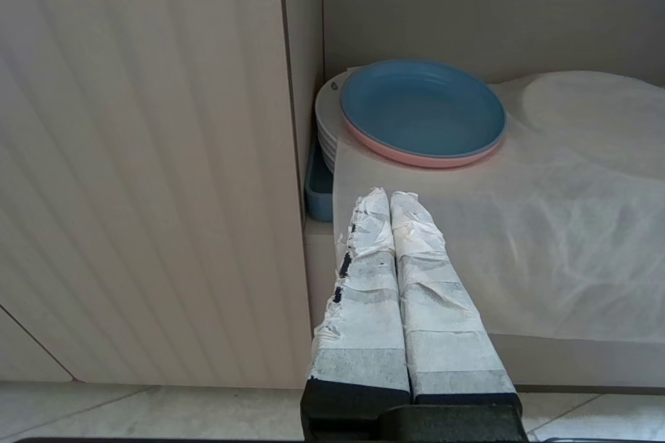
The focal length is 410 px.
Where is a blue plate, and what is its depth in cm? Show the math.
Location: (416, 104)
Edge pixels: (341, 92), (505, 124)
Size in the image = √((505 - 341)² + (124 - 92)²) = 167 px
Physical size ≈ 19.1 cm
Depth = focal length · physical size / size in the image = 410 · 19.1 / 167 = 46.9 cm
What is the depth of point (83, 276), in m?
0.454
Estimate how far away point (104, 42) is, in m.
0.278
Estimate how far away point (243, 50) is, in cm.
28.2
